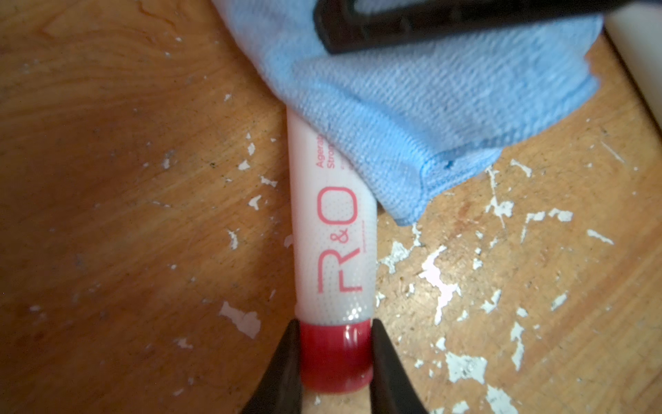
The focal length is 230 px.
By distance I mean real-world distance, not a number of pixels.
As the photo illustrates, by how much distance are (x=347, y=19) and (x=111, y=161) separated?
11.0cm

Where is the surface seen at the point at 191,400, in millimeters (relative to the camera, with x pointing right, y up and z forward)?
(-58, -76, 95)

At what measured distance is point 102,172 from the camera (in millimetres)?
97

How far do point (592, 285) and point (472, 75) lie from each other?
14.6 centimetres

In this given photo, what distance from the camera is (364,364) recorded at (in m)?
0.070

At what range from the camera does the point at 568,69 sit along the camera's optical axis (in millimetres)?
64

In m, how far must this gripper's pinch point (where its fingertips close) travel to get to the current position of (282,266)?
0.034

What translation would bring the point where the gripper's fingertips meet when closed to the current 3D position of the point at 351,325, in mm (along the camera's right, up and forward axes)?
(6, 11, -16)

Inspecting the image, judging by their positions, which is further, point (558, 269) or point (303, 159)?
point (558, 269)

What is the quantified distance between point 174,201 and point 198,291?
0.038 meters

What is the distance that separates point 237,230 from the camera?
0.104m

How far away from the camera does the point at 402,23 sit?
7.1cm

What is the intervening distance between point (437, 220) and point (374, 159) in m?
0.057

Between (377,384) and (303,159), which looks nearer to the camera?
(377,384)

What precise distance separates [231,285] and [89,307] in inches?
2.14

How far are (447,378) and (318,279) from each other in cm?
8.7

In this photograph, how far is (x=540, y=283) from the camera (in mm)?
126

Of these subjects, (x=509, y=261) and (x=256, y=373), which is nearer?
(x=256, y=373)

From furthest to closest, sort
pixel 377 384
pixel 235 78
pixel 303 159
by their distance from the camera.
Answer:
pixel 235 78 > pixel 303 159 > pixel 377 384

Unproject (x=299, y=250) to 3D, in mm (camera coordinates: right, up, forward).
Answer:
(-12, -17, 86)

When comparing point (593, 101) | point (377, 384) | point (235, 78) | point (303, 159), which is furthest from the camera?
point (593, 101)

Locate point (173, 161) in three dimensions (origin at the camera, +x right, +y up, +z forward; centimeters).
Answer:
(-7.0, 1.7, 10.2)

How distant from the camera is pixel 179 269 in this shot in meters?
0.099

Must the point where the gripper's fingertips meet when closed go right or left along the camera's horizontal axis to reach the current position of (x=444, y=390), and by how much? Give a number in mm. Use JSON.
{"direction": "right", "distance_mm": 54}

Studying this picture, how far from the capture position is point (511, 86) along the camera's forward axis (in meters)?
0.067

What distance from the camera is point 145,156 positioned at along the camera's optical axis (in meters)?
0.101

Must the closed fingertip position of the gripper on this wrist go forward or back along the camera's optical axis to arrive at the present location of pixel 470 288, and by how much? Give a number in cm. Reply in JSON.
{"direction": "forward", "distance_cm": 2.4}
